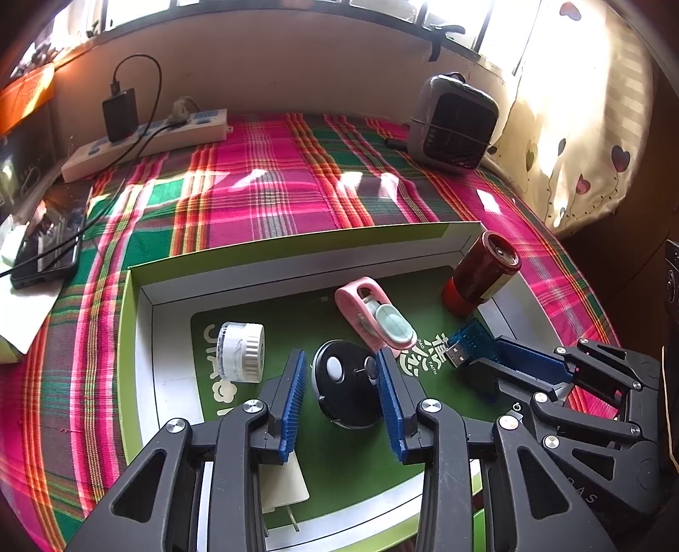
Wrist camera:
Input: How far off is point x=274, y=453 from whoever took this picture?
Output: It's 6.4 cm away.
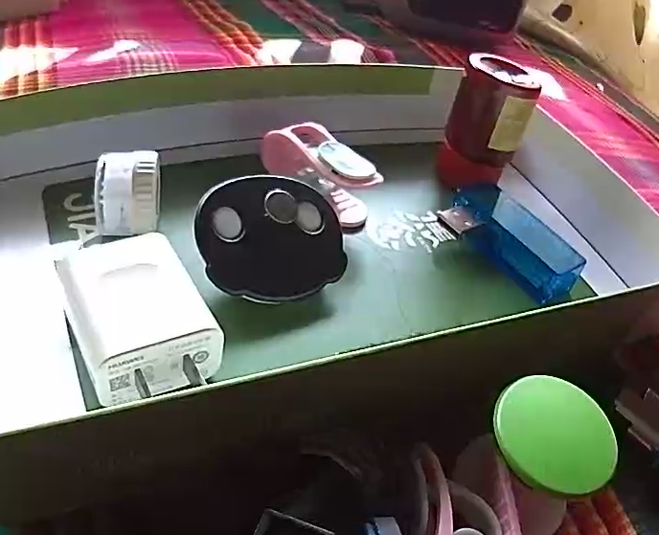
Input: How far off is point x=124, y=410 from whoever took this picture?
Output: It's 9.9 cm away.
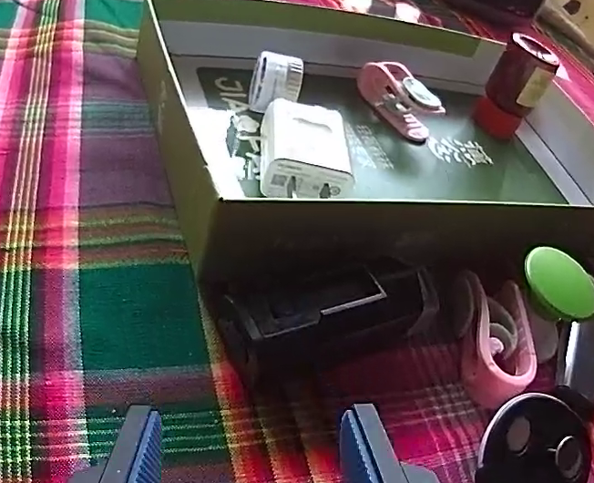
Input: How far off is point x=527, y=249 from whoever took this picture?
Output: It's 22.7 cm away.
